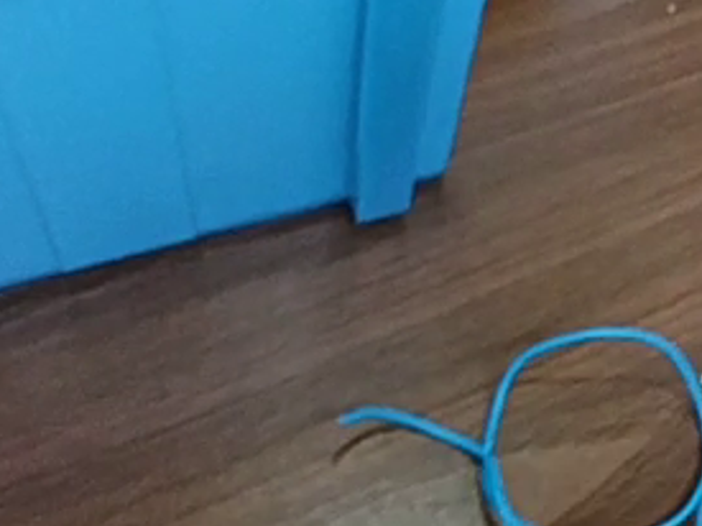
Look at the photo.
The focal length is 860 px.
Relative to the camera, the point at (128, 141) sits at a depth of 0.196 metres.
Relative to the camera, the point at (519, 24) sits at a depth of 0.296 metres.
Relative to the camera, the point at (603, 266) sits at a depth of 0.236 metres.
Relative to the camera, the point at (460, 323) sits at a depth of 0.224 metres.
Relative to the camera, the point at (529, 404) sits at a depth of 0.211 metres.
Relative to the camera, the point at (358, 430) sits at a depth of 0.207 metres.
